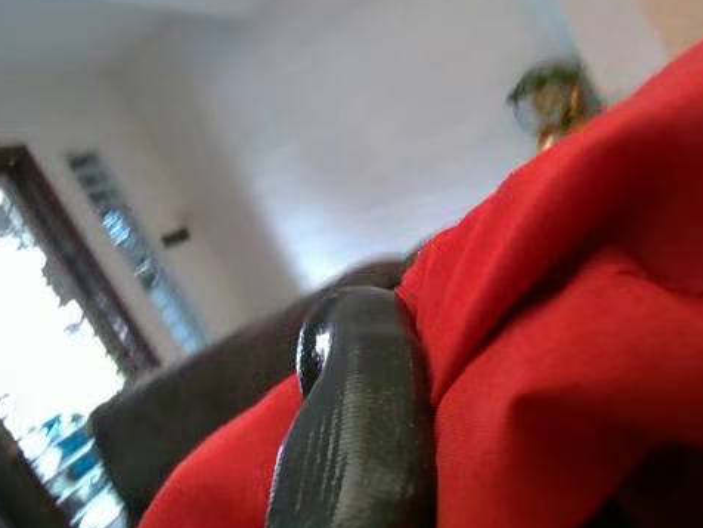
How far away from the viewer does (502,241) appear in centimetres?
6.7

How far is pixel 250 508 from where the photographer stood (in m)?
0.092

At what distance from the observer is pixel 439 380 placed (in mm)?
66

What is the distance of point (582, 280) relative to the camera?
6.3 centimetres

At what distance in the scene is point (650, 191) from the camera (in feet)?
0.206

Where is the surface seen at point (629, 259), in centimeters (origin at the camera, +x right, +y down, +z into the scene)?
(3.0, 0.0, 6.4)

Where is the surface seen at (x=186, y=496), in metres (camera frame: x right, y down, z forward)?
(-0.027, 0.037, 0.097)

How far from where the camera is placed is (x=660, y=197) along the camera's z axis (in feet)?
0.206

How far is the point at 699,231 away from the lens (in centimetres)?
6.4

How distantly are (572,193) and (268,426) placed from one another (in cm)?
6.7

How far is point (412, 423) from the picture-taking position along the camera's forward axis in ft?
0.198

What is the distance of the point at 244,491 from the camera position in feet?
0.310

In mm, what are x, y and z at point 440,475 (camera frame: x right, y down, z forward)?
(9, 21, 59)
